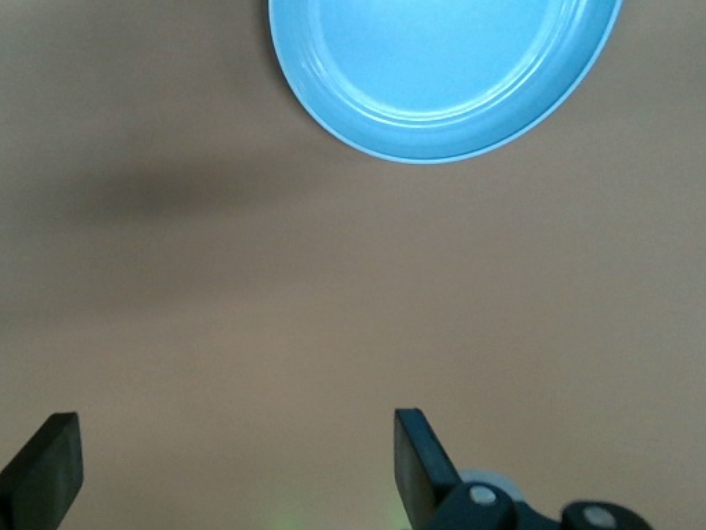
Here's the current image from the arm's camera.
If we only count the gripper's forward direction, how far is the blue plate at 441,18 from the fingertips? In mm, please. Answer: 176
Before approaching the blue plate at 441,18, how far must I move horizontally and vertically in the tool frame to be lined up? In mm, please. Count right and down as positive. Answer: (113, -164)
